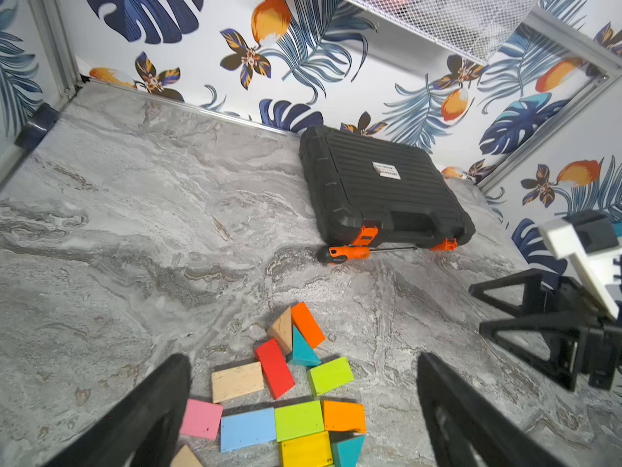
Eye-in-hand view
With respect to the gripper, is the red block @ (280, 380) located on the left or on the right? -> Left, I think.
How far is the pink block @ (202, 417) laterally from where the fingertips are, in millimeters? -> Approximately 110 mm to the left.
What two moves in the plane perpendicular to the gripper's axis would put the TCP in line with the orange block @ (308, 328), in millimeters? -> Shift 6 mm to the right and 216 mm down.
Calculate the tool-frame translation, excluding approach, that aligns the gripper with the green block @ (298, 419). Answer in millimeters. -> The in-plane displacement from the gripper axis to the green block @ (298, 419) amounts to 7 mm to the left and 253 mm down.
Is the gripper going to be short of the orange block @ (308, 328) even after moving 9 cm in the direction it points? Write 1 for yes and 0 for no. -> 1
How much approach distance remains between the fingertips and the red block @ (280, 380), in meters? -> Estimated 0.146 m.
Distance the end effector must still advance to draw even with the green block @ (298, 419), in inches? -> That'd be 4.6 in.
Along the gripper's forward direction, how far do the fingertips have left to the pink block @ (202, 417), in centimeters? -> The pink block @ (202, 417): 9.9 cm.
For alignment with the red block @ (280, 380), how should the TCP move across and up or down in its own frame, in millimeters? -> The alignment correction needed for the red block @ (280, 380) in gripper coordinates is 31 mm to the left and 229 mm down.
